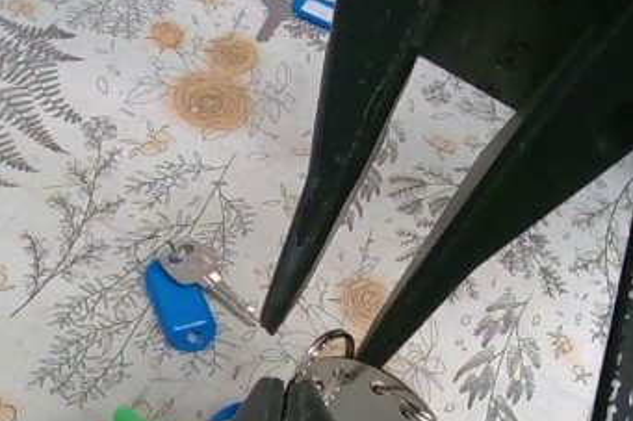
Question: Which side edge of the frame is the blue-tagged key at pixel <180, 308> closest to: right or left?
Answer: Left.

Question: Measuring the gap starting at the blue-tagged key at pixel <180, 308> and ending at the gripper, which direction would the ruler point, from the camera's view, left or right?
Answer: Right.

